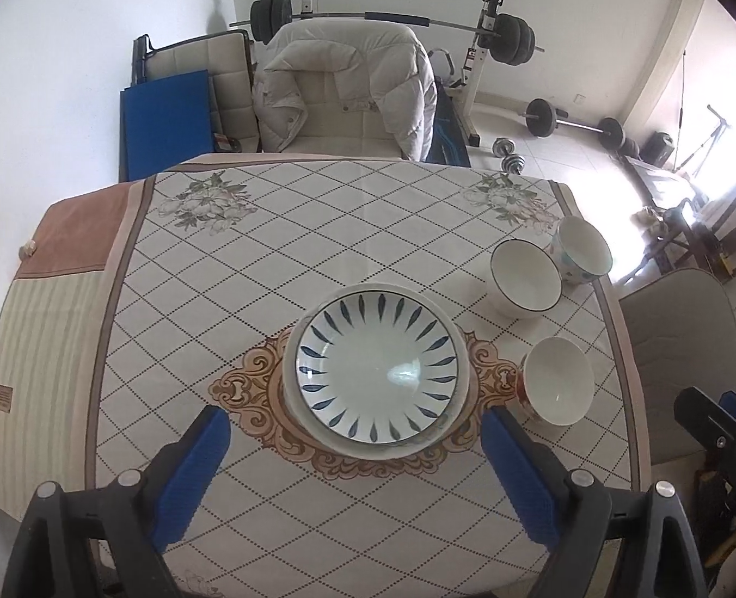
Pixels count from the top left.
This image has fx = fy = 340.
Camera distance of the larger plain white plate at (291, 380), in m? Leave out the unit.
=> 0.338
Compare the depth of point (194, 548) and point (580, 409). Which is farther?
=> point (580, 409)
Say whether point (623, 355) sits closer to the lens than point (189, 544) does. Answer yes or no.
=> No.
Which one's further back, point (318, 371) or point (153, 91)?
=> point (153, 91)
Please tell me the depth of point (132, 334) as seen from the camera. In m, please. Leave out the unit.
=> 0.392
